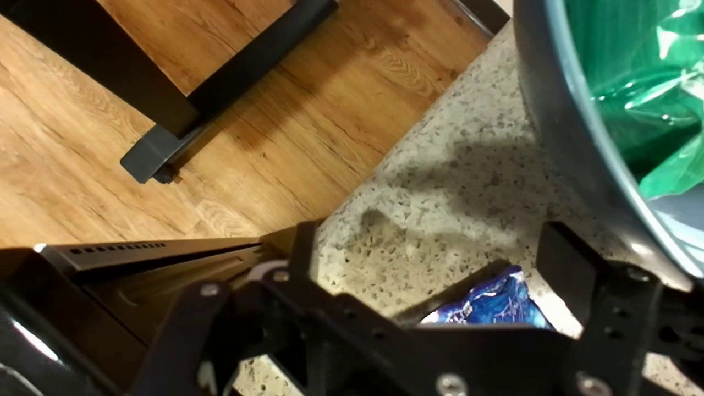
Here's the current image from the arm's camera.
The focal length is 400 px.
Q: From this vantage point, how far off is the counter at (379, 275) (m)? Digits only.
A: 0.221
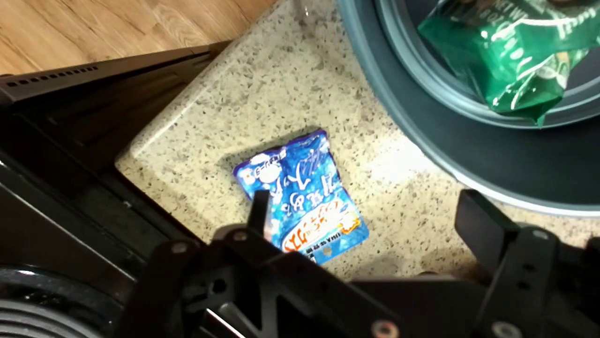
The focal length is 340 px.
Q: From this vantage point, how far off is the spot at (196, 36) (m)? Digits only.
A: 1.035
